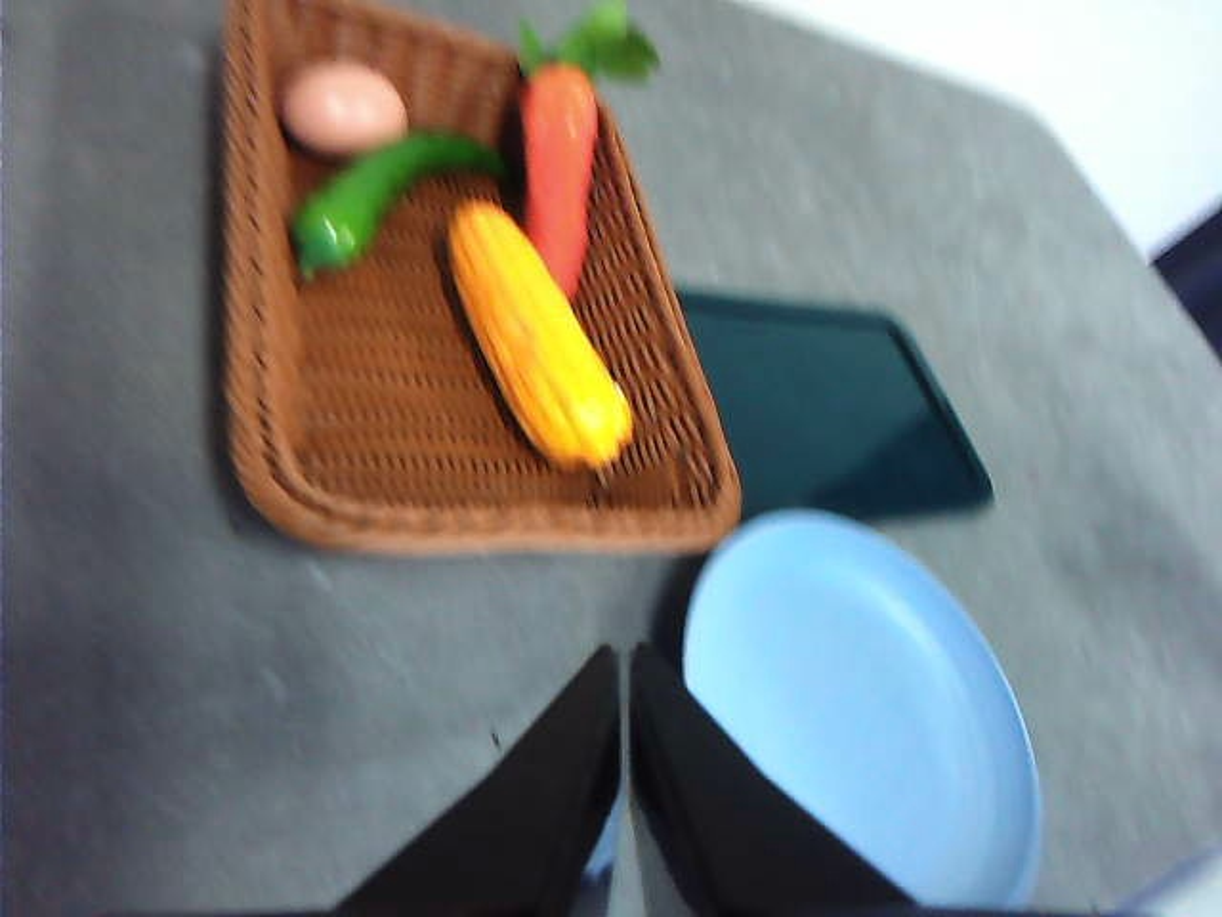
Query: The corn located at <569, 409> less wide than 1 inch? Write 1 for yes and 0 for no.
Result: 0
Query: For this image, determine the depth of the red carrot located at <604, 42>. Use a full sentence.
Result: The distance from the camera to the red carrot located at <604, 42> is 17.4 inches.
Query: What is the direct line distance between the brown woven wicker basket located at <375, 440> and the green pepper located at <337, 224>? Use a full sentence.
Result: The actual distance between the brown woven wicker basket located at <375, 440> and the green pepper located at <337, 224> is close to 3.7 inches.
